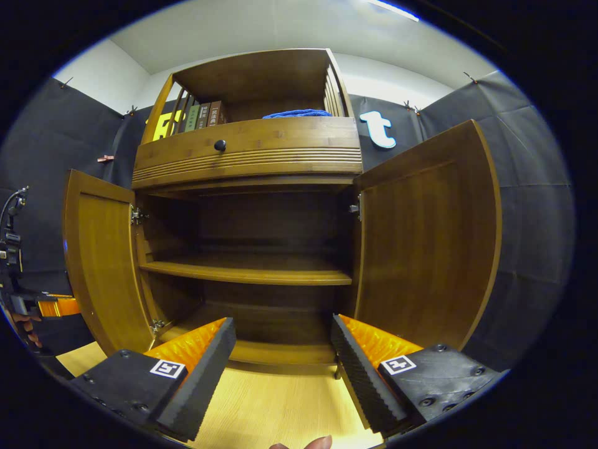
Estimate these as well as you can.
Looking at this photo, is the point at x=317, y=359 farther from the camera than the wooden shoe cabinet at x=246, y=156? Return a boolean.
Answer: True
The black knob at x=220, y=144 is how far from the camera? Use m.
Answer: Approx. 0.348 meters.
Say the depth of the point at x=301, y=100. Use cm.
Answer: Approx. 76.0 centimeters.
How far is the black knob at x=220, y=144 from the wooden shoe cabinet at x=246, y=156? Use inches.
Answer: Approx. 2.4 inches.
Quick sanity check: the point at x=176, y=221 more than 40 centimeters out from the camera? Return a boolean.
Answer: True
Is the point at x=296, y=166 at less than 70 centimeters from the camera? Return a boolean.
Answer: True
